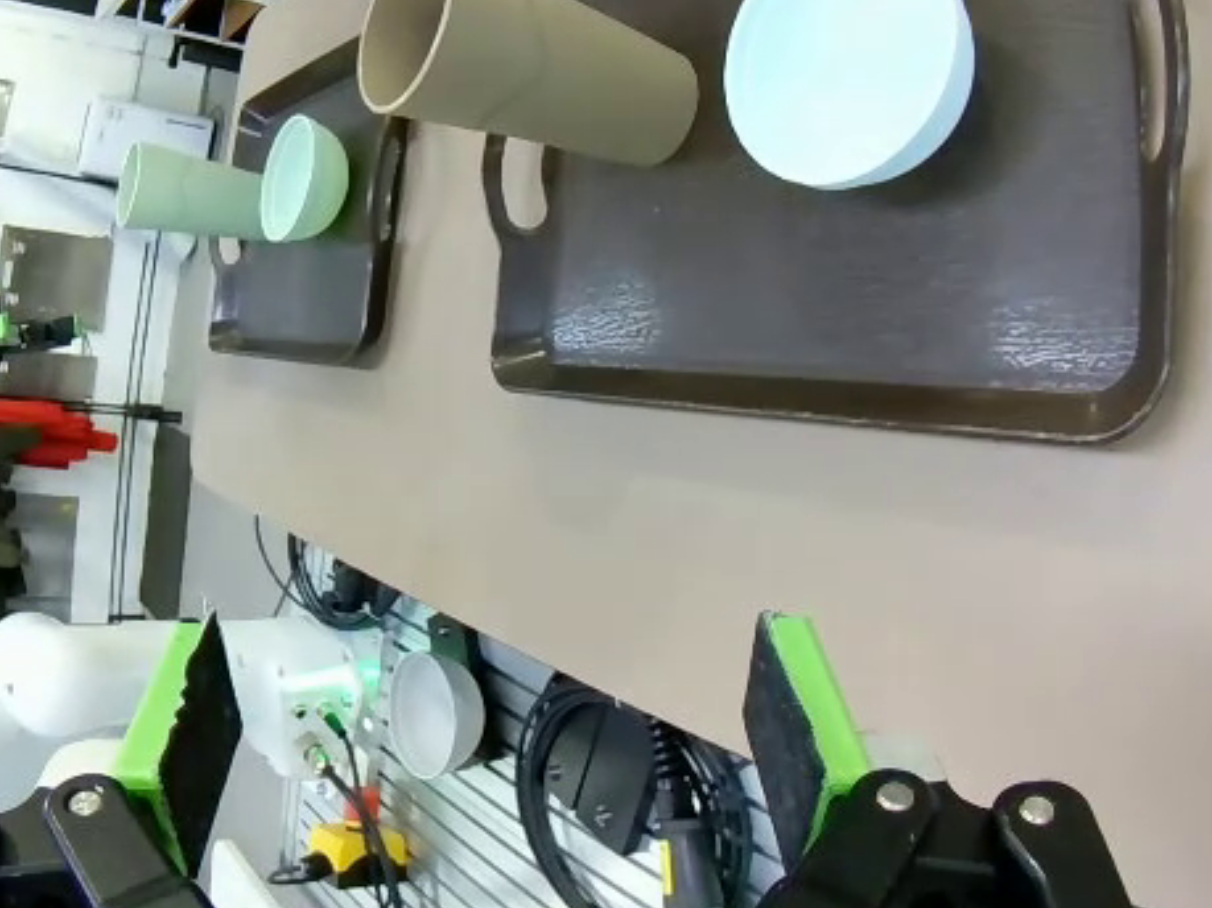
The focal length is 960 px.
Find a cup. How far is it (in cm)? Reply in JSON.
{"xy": [468, 46], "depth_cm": 39.1}
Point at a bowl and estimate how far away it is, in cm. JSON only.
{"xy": [848, 64], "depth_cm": 34.5}
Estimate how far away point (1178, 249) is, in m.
0.272
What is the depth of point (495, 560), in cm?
60.0
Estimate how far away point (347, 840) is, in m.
0.895
